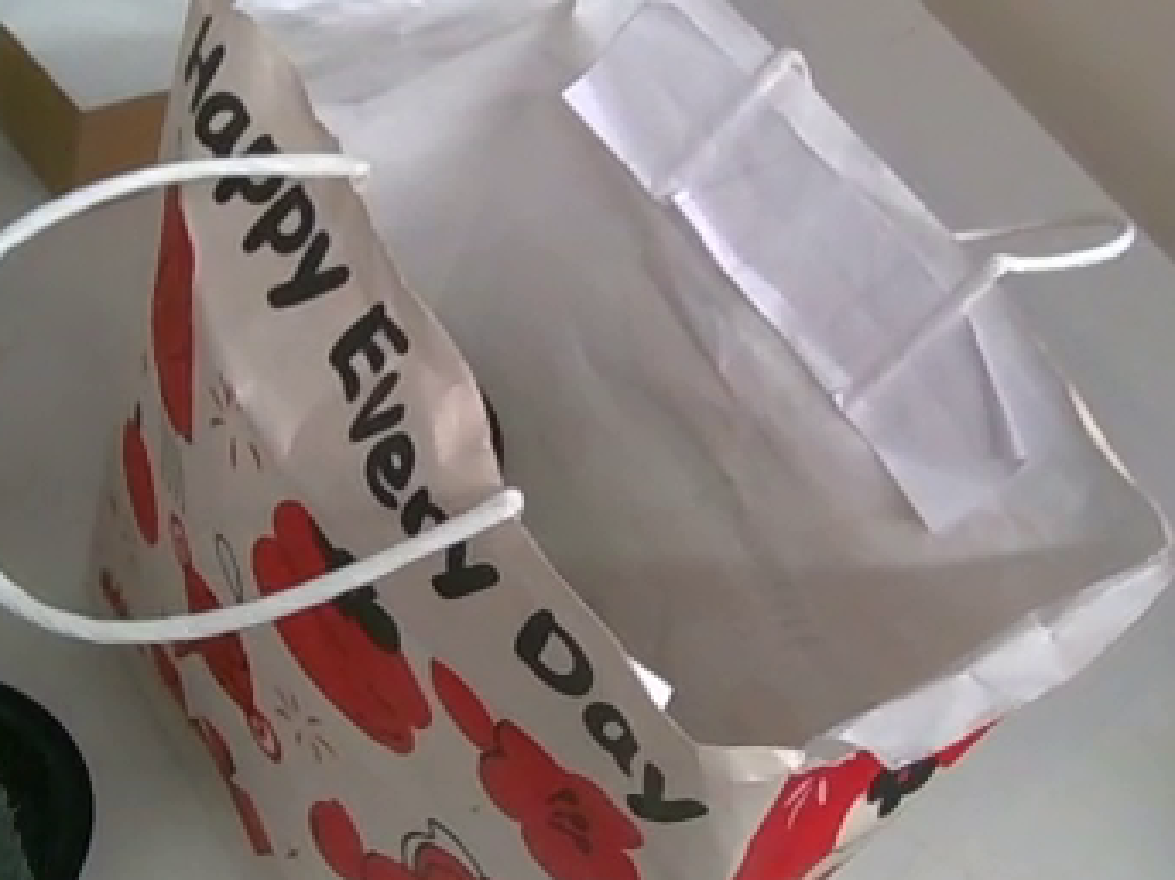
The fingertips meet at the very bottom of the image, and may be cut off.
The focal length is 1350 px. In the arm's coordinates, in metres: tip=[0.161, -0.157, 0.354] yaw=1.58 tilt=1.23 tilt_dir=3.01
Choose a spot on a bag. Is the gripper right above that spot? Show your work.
Bag: at (457, 703)
Spot straight below the gripper: below the picture
Error right in the picture ≈ 0.012 m
Error up in the picture ≈ 0.083 m
Picture right, in the arm's axes = (cos(yaw), sin(yaw)) = (cos(1.58), sin(1.58)) = (-0.009, 1.000)
Picture up, in the arm's axes = (-sin(yaw), cos(yaw)) = (-1.000, -0.009)
Move = error right * picture right + error up * picture up = 0.012 * (-0.009, 1.000) + 0.083 * (-1.000, -0.009) = (-0.083, 0.011) m
Target = tip + move = (0.161, -0.157) + (-0.083, 0.011) = (0.078, -0.146) m
Distance to move = sqrt((-0.083)^2 + 0.011^2) = 0.084 m
Lined up (within 0.02 m)? 0.084 >= 0.02, so no
